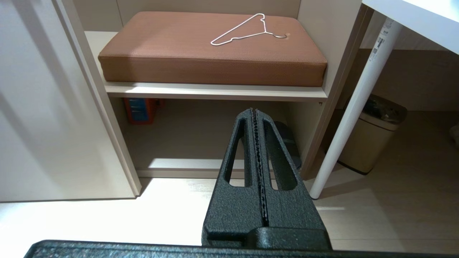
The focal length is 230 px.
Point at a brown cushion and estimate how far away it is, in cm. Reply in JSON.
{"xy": [161, 54], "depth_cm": 69.6}
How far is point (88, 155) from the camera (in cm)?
73.6
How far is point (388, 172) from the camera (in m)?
1.048
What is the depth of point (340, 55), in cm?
63.8
